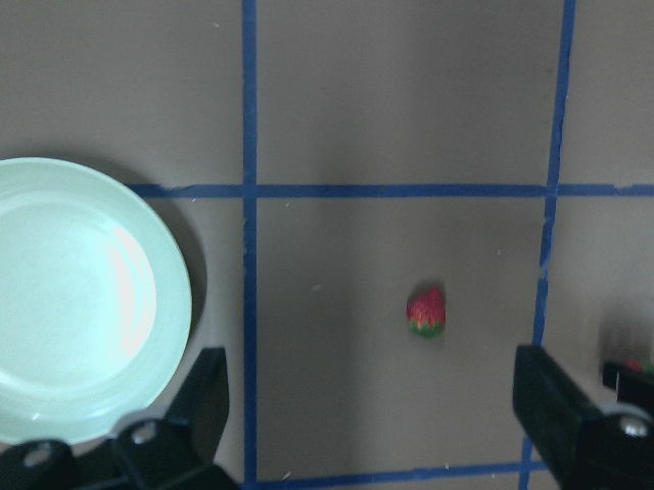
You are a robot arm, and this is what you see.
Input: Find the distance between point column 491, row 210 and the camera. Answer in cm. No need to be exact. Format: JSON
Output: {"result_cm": 38}
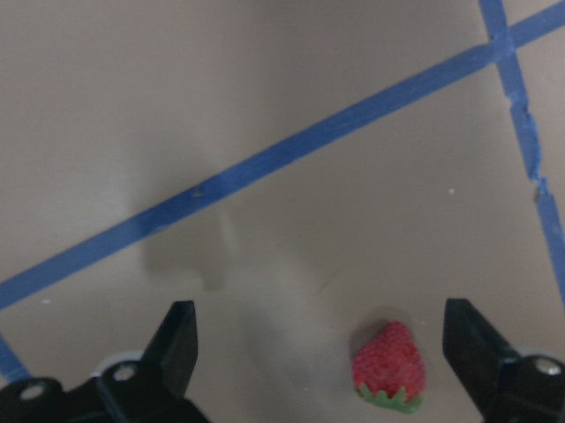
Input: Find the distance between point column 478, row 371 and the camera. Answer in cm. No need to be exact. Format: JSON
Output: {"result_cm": 12}
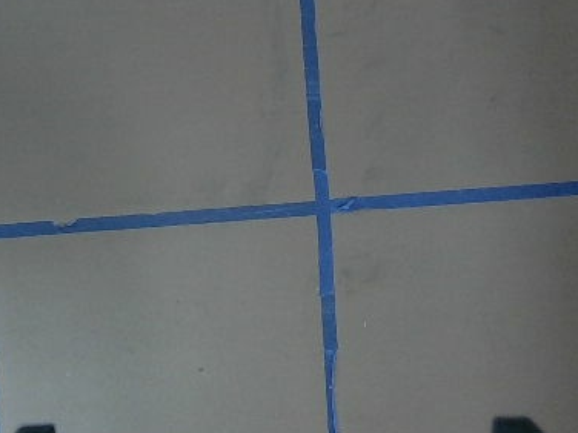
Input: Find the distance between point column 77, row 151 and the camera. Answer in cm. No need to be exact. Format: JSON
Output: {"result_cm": 48}
